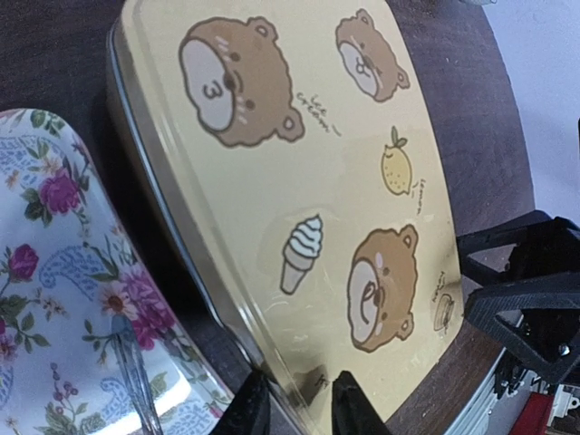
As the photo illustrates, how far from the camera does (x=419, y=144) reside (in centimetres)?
12.3

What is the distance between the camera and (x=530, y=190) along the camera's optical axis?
1.354ft

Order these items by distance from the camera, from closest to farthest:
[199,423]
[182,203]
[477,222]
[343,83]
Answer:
[182,203] → [343,83] → [199,423] → [477,222]

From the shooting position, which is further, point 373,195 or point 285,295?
point 373,195

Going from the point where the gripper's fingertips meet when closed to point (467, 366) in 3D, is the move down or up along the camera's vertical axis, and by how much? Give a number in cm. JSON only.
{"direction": "down", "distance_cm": 10.1}

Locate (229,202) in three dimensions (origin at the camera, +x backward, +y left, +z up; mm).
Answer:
(-74, 17, 6)

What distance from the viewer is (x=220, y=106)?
0.235 feet

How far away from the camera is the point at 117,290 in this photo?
0.341 feet

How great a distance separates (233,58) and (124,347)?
112 millimetres

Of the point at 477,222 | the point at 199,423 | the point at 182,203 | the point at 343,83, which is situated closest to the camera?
the point at 182,203

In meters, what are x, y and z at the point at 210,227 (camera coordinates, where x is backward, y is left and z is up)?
(-0.072, 0.021, 0.000)

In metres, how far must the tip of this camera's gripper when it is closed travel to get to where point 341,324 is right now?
0.025

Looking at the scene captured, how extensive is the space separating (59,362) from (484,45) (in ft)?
1.783

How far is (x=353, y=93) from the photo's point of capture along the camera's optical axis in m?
0.099

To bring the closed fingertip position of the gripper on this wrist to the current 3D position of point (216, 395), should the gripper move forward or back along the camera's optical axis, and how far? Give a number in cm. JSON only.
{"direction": "forward", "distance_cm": 2.0}

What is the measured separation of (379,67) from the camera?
0.347 feet

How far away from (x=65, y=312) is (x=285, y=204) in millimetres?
95

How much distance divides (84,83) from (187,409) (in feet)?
0.494

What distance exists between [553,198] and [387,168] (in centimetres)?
51.8

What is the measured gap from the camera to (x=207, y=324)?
5.14 inches

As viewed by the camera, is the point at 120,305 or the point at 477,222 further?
the point at 477,222

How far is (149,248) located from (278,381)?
7.5 centimetres

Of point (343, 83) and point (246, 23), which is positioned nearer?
point (246, 23)

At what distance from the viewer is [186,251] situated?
0.254 ft

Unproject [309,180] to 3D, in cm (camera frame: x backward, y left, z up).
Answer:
(-8.9, -0.3, 1.3)

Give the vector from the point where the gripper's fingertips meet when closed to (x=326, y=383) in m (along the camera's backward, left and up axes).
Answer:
(-0.004, -0.009, -0.002)

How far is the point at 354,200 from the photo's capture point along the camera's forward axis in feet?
0.332
